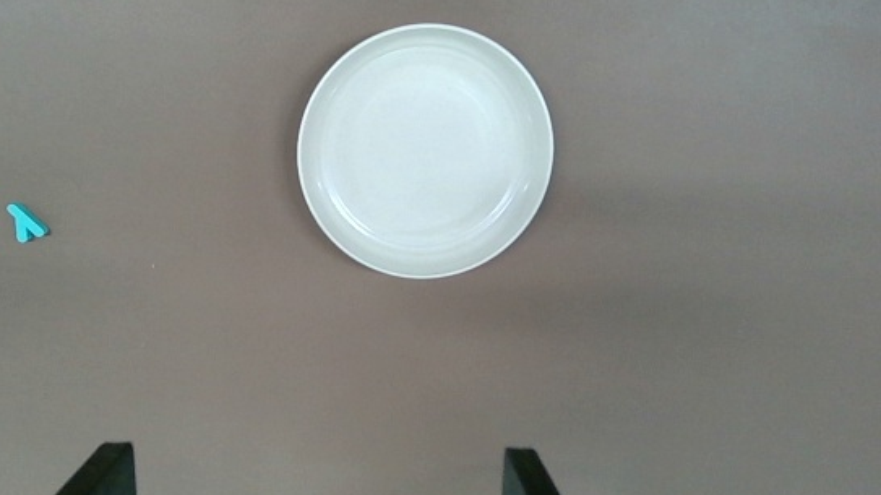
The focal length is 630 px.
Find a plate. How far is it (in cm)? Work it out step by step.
Location: (424, 145)
Edges: (297, 151), (552, 151)
Span in the image = 552 - 297 = 255 px
True span ≈ 19.7 cm
Depth = focal length × true span / span in the image = 630 × 19.7 / 255 = 48.7 cm
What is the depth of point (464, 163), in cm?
50.5
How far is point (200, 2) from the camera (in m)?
0.472
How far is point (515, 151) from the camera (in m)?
0.496
